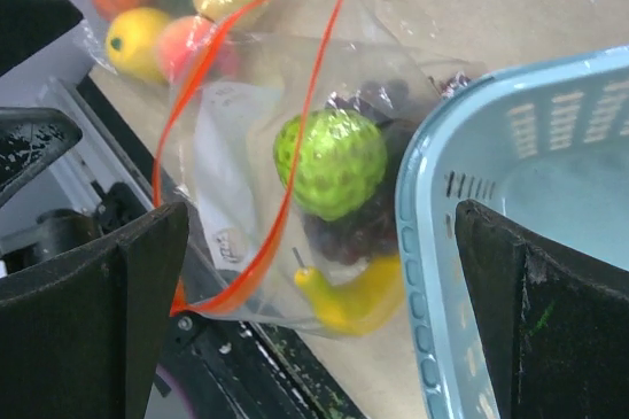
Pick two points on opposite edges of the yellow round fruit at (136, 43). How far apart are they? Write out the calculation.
Real size ≈ 7.0 cm
Opposite edges: (133, 74), (140, 7)
Size in pixels = √((140 - 133)² + (74 - 7)²) = 67 px
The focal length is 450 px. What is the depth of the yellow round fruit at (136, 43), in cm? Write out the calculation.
Depth = focal length × real size / size in pixels = 450 × 7.0 / 67 = 47.0 cm
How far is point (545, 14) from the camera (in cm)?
35.6
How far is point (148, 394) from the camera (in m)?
0.117
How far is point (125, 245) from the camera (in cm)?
10.4
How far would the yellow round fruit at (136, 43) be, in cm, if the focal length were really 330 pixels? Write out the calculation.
Depth = focal length × real size / size in pixels = 330 × 7.0 / 67 = 34.5 cm
